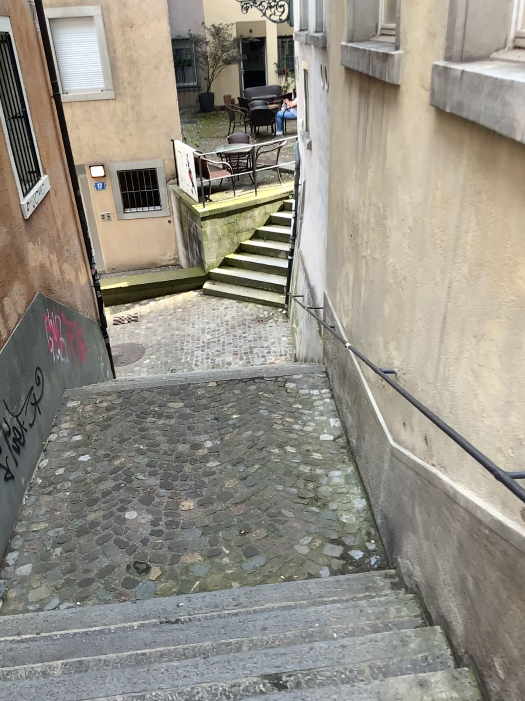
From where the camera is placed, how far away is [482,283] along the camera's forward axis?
6.25 feet

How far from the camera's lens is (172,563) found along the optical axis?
11.5 ft

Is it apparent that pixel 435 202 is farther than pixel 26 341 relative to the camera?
No

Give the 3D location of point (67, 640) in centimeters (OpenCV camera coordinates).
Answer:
(-92, 137, 279)

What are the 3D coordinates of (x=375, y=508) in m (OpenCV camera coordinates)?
(0.71, 0.99, 3.71)

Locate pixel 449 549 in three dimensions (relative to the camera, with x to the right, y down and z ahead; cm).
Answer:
(75, 79, 236)

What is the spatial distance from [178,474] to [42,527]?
0.97 metres

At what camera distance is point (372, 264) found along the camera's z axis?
3.40 metres

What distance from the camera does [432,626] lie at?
2.62 metres

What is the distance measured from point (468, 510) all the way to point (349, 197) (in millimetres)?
2312

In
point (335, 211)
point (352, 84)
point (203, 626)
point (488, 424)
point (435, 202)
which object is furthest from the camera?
point (335, 211)

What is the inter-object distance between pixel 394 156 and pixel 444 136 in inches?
27.2

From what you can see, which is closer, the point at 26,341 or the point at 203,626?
the point at 203,626

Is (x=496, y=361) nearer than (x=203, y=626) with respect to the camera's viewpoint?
Yes

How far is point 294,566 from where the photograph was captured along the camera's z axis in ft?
11.3

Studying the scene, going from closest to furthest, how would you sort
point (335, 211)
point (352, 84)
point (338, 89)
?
point (352, 84), point (338, 89), point (335, 211)

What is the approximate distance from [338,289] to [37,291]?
2.51m

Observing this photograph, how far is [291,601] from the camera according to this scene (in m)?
3.00

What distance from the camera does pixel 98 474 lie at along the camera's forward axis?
4294 millimetres

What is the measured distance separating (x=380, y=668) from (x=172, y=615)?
1.11 m

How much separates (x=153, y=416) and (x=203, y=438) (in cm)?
56

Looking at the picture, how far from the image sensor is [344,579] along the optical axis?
10.5 feet

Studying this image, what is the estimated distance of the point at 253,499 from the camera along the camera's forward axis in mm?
4023
